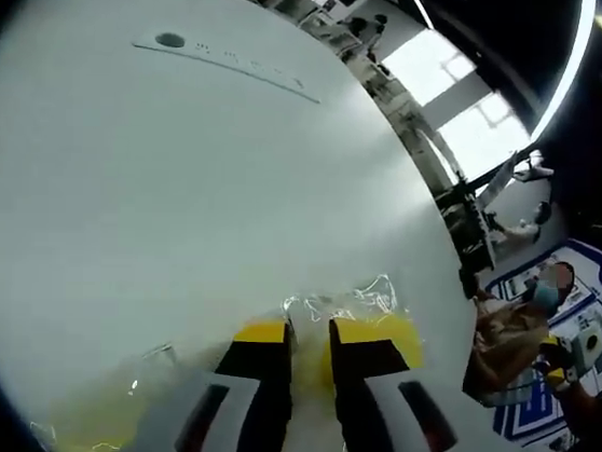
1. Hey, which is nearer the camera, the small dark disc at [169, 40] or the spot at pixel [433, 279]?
the small dark disc at [169, 40]
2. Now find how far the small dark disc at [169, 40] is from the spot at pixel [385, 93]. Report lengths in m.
4.673 metres
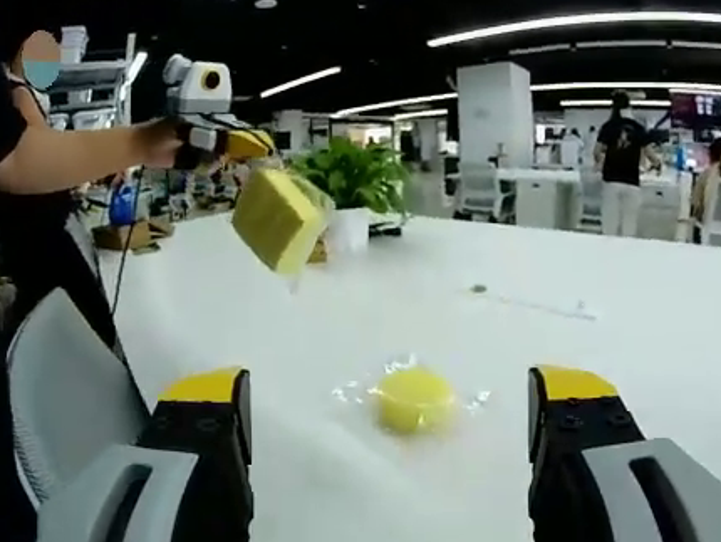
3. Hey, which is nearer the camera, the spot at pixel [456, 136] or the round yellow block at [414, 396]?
the round yellow block at [414, 396]
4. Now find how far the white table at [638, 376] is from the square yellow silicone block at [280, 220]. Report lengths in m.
0.462 metres
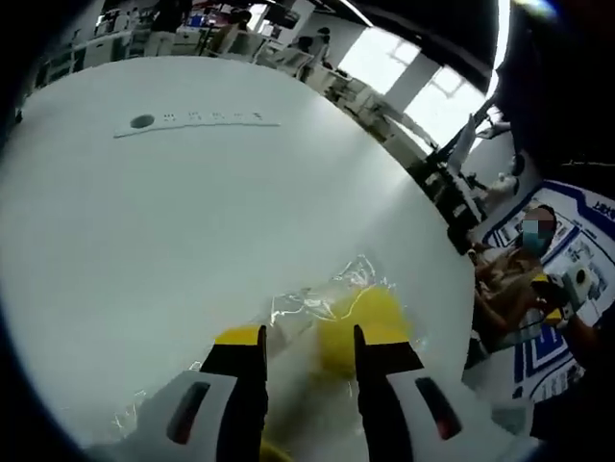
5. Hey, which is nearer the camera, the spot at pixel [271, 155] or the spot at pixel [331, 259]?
the spot at pixel [331, 259]
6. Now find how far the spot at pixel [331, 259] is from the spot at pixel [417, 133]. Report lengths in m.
4.710 metres
